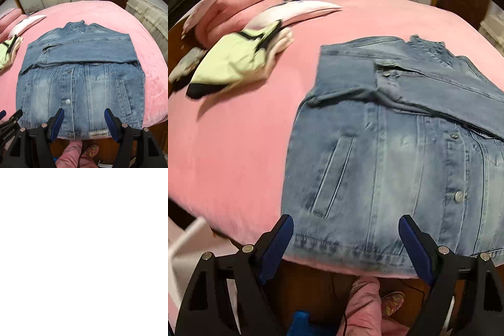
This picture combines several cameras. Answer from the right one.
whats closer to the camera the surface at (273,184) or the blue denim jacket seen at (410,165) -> the blue denim jacket seen at (410,165)
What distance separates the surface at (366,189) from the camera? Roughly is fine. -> 22 centimeters
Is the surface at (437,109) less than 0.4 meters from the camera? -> yes
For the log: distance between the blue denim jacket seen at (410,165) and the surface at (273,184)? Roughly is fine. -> 23 centimeters
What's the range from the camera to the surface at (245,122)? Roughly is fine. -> 33 centimeters
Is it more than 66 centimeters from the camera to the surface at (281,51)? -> no
